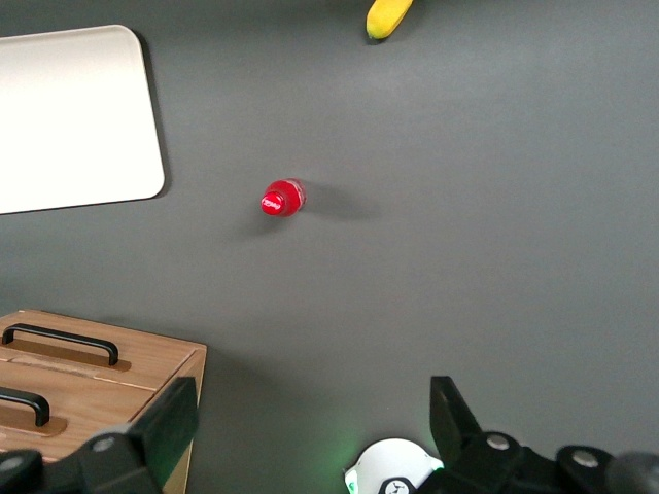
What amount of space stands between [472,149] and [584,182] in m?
0.193

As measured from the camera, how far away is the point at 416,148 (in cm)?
63.1

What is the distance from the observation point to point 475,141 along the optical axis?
62.8cm

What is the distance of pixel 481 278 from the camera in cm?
67.2

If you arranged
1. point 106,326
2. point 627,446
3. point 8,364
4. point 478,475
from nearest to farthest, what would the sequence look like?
point 478,475 → point 8,364 → point 106,326 → point 627,446

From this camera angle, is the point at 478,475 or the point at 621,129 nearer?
the point at 478,475

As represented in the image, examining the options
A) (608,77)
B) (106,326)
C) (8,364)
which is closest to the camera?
(8,364)

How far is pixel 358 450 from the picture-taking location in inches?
29.08

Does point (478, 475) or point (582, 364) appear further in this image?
point (582, 364)

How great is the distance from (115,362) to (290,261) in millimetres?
300

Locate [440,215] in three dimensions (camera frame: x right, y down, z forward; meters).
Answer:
(0.174, -0.053, 0.652)

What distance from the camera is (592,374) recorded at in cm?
70.5

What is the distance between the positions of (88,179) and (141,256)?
0.151 metres

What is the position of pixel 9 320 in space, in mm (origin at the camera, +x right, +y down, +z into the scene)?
(-521, 117, 631)

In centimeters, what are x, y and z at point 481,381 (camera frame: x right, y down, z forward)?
(26.4, 24.1, 70.9)

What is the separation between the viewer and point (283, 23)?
0.597 m

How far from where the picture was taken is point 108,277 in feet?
2.220

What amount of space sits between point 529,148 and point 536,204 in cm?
9.1

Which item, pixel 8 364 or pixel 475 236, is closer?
pixel 8 364

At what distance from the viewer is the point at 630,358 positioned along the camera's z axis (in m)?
0.699

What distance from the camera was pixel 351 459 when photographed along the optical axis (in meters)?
0.743

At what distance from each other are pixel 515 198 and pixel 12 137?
2.684ft

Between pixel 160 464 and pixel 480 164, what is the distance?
0.627 metres
